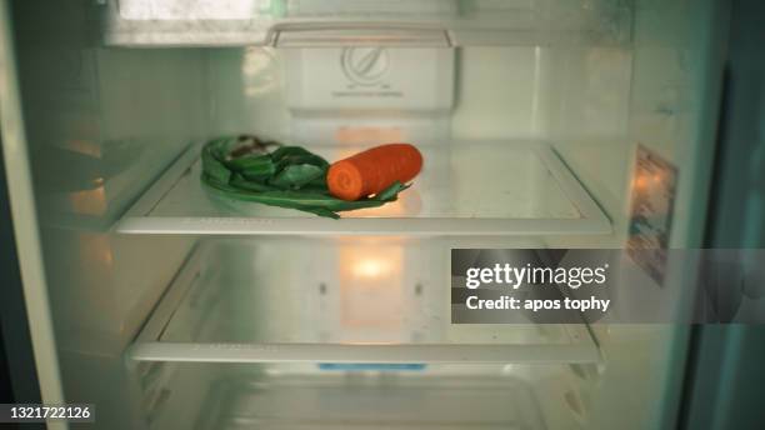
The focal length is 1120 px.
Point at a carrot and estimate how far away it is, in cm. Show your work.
Location: (373, 170)
Edge pixels: (328, 185), (421, 155)
Size in pixels = √((421 − 328)² + (185 − 155)²) = 98 px
Actual size ≈ 9.4 cm
Distance = focal length × actual size / size in pixels = 1120 × 9.4 / 98 = 107.4 cm
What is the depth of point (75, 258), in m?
0.92
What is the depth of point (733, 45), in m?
0.84
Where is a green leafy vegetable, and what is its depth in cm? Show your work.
Location: (276, 178)
Edge pixels: (201, 158), (394, 200)
Size in pixels = √((394 − 201)² + (200 − 158)²) = 198 px
Actual size ≈ 19.3 cm
Distance = focal length × actual size / size in pixels = 1120 × 19.3 / 198 = 109.2 cm
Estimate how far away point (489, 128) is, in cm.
127.4
